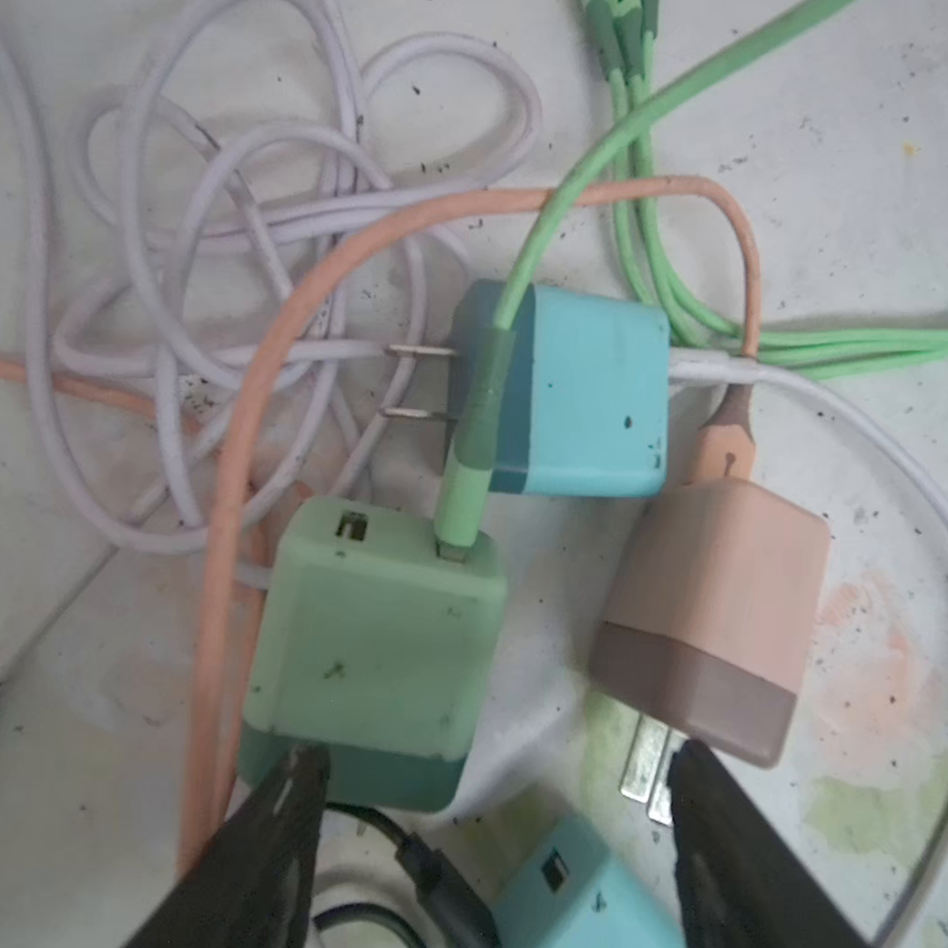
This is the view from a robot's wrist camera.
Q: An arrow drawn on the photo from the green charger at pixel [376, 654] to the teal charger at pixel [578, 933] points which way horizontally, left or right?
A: right
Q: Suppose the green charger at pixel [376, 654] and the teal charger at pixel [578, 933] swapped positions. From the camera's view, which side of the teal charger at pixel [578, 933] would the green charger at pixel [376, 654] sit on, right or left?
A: right
